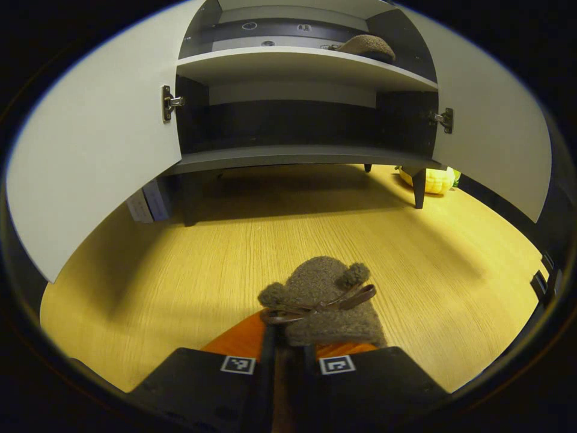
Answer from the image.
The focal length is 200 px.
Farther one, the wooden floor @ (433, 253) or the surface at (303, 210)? The farther one is the surface at (303, 210).
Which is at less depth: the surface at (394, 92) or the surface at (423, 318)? I'd say the surface at (423, 318).
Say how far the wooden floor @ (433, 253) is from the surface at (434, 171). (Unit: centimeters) Approximately 30.0 cm.
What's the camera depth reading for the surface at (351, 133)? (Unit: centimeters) Roughly 49.6 cm.
